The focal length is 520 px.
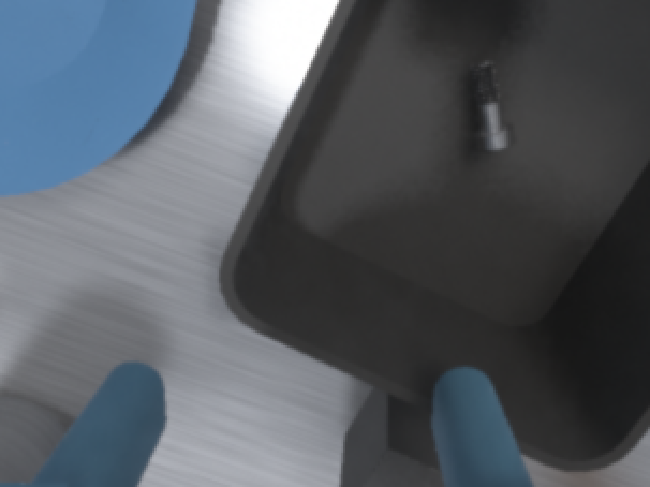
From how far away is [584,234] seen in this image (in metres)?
0.174

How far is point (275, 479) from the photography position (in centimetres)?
23.6

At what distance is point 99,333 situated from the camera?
8.49 inches

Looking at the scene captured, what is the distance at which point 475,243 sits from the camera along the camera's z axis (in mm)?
179

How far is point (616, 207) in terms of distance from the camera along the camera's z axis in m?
0.169

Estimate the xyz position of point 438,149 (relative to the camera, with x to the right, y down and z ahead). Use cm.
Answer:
(3.8, -3.3, 16.7)

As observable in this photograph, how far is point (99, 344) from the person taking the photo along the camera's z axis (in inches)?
8.58

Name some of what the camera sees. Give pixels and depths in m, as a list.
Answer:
- bin [618,97]: 0.154 m
- block [393,481]: 0.175 m

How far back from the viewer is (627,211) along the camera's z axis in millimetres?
163

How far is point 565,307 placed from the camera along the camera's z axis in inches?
6.99
